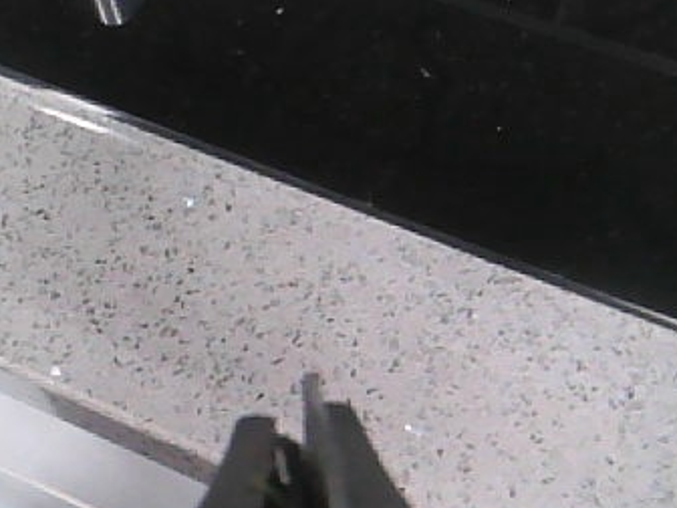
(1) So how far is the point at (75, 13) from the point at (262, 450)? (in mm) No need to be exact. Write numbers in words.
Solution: two hundred sixty-one millimetres
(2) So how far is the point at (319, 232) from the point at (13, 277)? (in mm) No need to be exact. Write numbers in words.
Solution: ninety-two millimetres
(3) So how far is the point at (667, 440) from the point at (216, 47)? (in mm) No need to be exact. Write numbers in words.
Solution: one hundred eighty-one millimetres
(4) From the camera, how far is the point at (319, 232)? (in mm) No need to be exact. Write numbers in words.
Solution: three hundred millimetres
